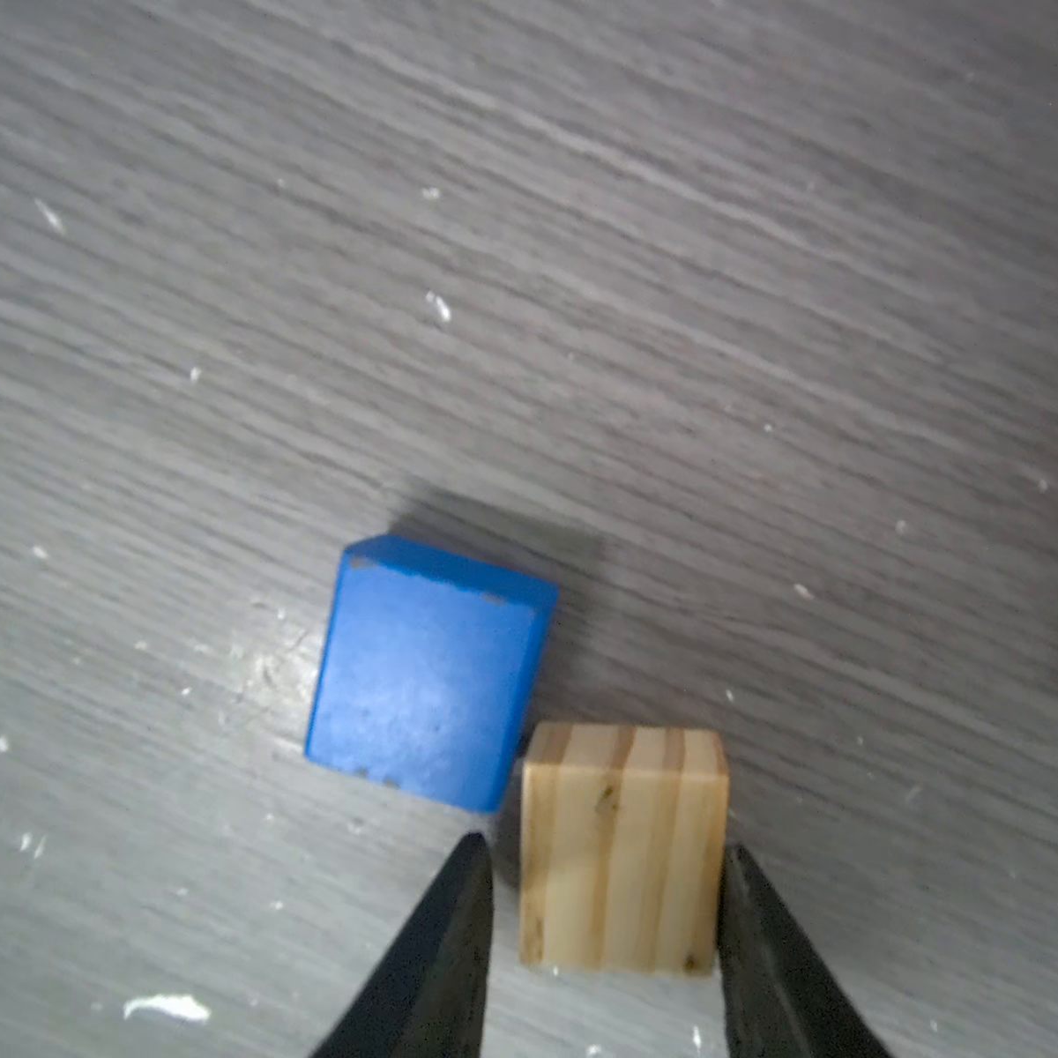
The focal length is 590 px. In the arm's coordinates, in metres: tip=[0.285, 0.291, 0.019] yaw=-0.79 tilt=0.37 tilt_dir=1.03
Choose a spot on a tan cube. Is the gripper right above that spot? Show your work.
Tan cube: at (618, 844)
Spot straight below the gripper: (604, 870)
Offset right in the image ≈ 0.003 m
Offset up in the image ≈ 0.012 m
Image right, in the arm's axes = (cos(yaw), sin(yaw)) = (cos(-0.79), sin(-0.79)) = (0.704, -0.710)
Image up, in the arm's axes = (-sin(yaw), cos(yaw)) = (0.710, 0.704)
Move = offset right × image right + offset up × image up = 0.003 × (0.704, -0.710) + 0.012 × (0.710, 0.704) = (0.011, 0.006) m
Goal = tip + move = (0.285, 0.291) + (0.011, 0.006) = (0.296, 0.297) m
Length of the move = √(0.011² + 0.006²) = 0.013 m
Lined up (within 0.02 m)? 0.013 < 0.02, so yes
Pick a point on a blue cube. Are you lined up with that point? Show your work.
Blue cube: at (427, 668)
Spot straight below the gripper: (604, 870)
Offset right in the image ≈ -0.022 m
Offset up in the image ≈ 0.035 m
Image right, in the arm's axes = (cos(yaw), sin(yaw)) = (cos(-0.79), sin(-0.79)) = (0.704, -0.710)
Image up, in the arm's axes = (-sin(yaw), cos(yaw)) = (0.710, 0.704)
Move = offset right × image right + offset up × image up = -0.022 × (0.704, -0.710) + 0.035 × (0.710, 0.704) = (0.009, 0.040) m
Goal = tip + move = (0.285, 0.291) + (0.009, 0.040) = (0.294, 0.331) m
Length of the move = √(0.009² + 0.040²) = 0.041 m
Lined up (within 0.02 m)? 0.041 ≥ 0.02, so no
